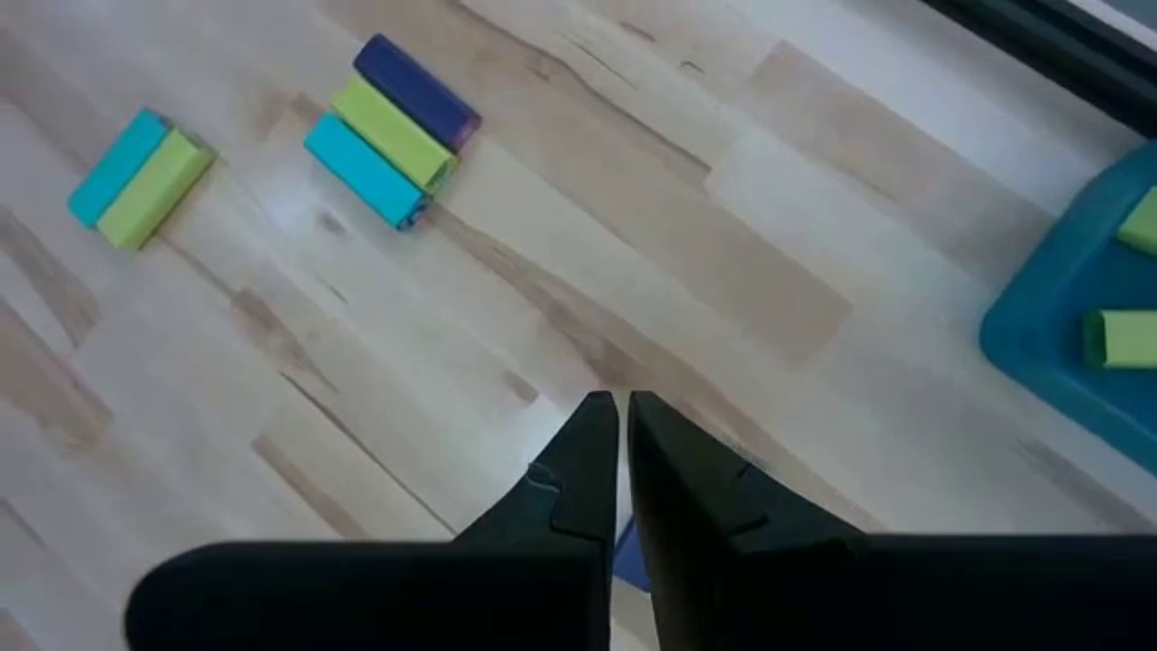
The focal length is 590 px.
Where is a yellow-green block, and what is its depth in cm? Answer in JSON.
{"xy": [174, 169], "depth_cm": 33.7}
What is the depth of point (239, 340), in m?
0.34
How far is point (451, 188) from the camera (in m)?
0.32
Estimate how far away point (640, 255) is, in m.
0.30
